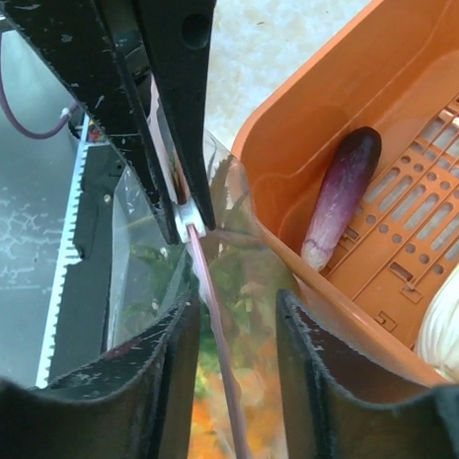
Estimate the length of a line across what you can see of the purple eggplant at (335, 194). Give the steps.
Real size: about 3.7 cm
Edge pixels: (321, 188), (357, 205)
Size in the image = sqrt((357 - 321)^2 + (205 - 188)^2) = 40 px
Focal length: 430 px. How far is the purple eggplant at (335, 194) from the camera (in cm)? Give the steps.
Distance = focal length * real size / size in the image = 430 * 3.7 / 40 = 39.8 cm
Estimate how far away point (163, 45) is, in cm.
10.4
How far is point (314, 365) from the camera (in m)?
0.084
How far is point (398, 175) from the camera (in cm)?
43.9
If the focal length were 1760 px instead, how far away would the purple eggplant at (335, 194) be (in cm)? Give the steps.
Distance = focal length * real size / size in the image = 1760 * 3.7 / 40 = 162.8 cm
